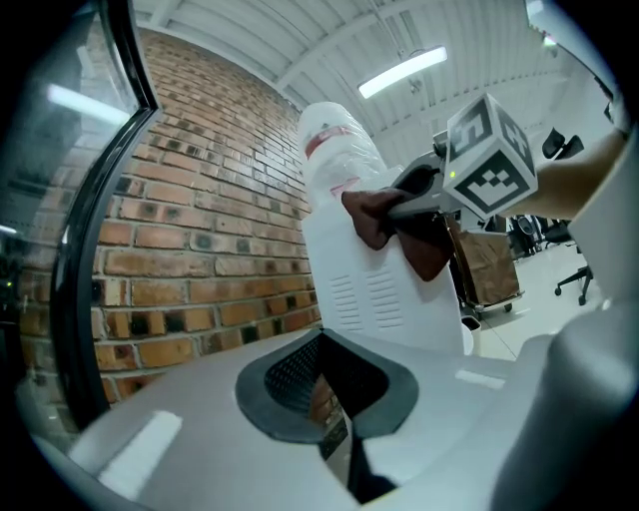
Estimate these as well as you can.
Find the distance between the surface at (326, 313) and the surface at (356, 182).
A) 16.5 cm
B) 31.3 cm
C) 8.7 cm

B) 31.3 cm

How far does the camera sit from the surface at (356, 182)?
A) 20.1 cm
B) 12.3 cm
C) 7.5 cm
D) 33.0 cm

D) 33.0 cm

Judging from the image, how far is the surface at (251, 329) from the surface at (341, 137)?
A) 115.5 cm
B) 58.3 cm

B) 58.3 cm

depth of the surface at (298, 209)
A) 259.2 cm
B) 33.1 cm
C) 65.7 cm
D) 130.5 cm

C) 65.7 cm

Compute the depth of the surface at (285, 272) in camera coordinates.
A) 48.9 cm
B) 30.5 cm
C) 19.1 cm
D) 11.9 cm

A) 48.9 cm

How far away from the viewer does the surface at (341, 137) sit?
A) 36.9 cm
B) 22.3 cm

A) 36.9 cm

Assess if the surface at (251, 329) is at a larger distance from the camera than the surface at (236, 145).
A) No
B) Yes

A) No

